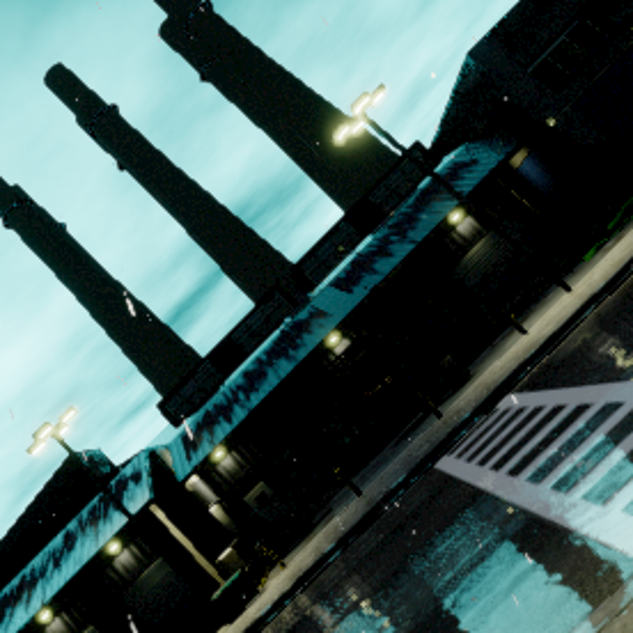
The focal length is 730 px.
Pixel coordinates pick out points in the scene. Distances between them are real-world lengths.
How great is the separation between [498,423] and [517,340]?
10.6 metres

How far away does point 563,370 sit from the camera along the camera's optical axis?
18798mm

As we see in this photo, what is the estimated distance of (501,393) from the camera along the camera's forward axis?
73.8 ft

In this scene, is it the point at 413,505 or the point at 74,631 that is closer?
the point at 413,505

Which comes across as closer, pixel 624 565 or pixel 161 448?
pixel 624 565

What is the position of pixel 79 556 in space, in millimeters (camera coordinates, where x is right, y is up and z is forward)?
(-10444, -10608, 30550)

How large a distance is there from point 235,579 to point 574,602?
19193 mm

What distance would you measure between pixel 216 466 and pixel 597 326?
1039 inches

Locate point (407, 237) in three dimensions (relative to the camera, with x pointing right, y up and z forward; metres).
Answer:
(4.23, 3.92, 39.19)

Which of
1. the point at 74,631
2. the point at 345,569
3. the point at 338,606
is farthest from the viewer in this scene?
the point at 74,631

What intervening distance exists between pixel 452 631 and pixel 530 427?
23.4 feet

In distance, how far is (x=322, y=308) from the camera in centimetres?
4038

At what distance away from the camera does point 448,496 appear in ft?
55.6

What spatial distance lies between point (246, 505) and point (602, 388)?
1175 inches

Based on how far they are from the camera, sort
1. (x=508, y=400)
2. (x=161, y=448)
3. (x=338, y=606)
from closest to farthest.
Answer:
(x=338, y=606) < (x=508, y=400) < (x=161, y=448)

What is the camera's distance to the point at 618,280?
902 inches

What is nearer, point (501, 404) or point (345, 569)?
point (345, 569)

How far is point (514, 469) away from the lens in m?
14.5

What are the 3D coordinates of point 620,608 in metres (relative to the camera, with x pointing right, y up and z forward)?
(2.45, -2.46, 6.68)

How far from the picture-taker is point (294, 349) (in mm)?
38491

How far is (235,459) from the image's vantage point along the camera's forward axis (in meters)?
41.8

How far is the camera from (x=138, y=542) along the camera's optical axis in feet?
116

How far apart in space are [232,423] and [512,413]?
787 inches
